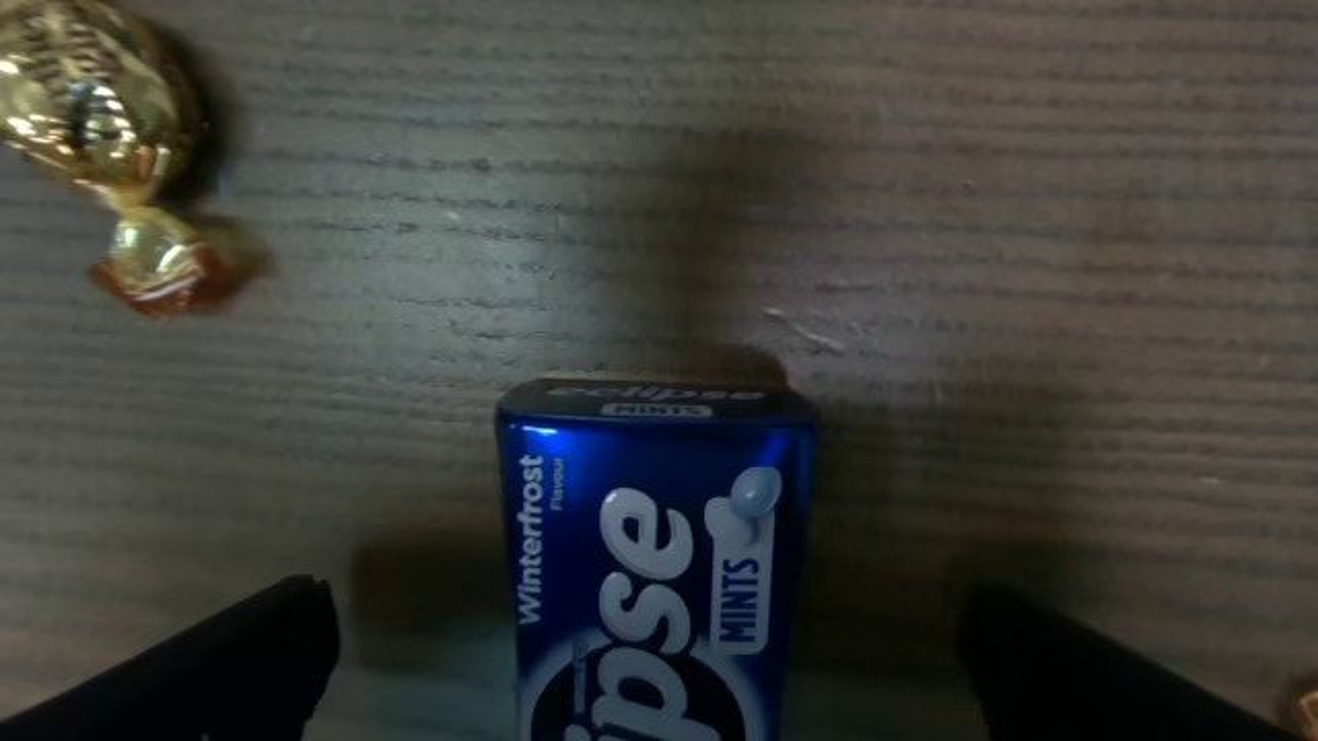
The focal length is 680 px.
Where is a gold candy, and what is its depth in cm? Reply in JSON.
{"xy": [93, 124], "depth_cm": 8.2}
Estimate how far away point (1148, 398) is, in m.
0.096
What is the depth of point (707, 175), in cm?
9.3
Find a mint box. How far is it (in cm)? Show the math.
Position in the image: (657, 556)
Edges: (507, 560), (800, 560)
Span in the image = 800 - 507 = 293 px
True span ≈ 3.5 cm
Depth = focal length * true span / span in the image = 680 * 3.5 / 293 = 8.1 cm
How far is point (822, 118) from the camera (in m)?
0.092
